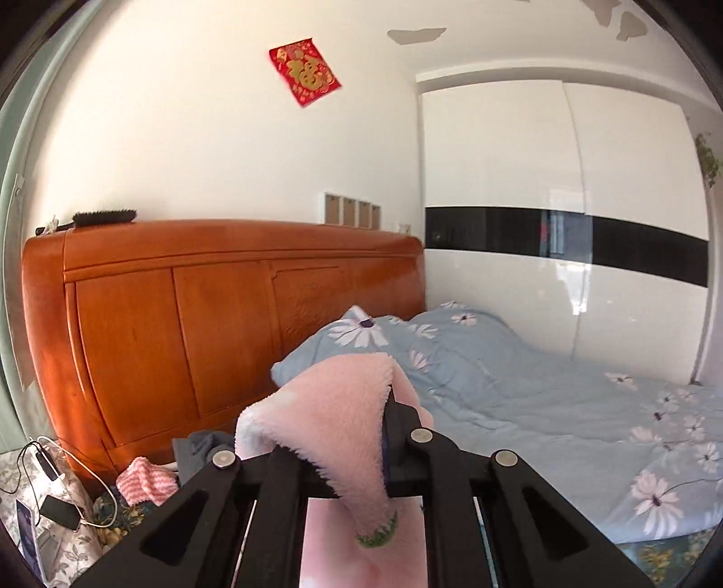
Q1. Estimate, in the real 3D scene, the distance from point <180, 149> to point <573, 303>. (Unit: centimeters) Reply in plain English.
A1. The distance from point <180, 149> to point <573, 303> is 200.1 cm.

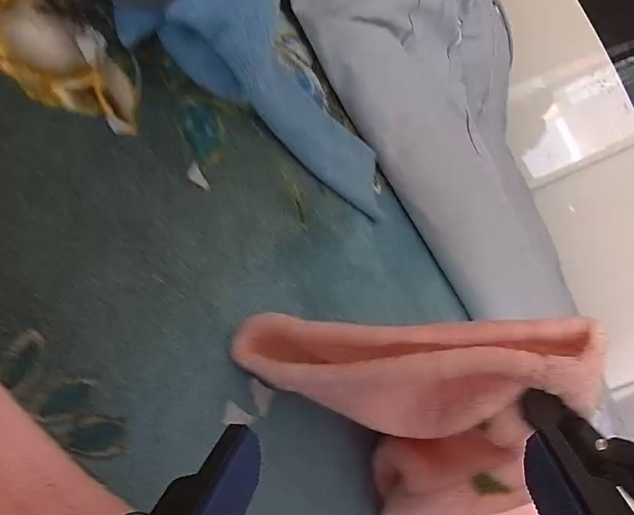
Q2. Estimate, in the real 3D scene, the distance from point <113, 369> to point <619, 324>. (Unit: centimeters) Reply in plain English.
A2. The distance from point <113, 369> to point <619, 324> is 209.4 cm.

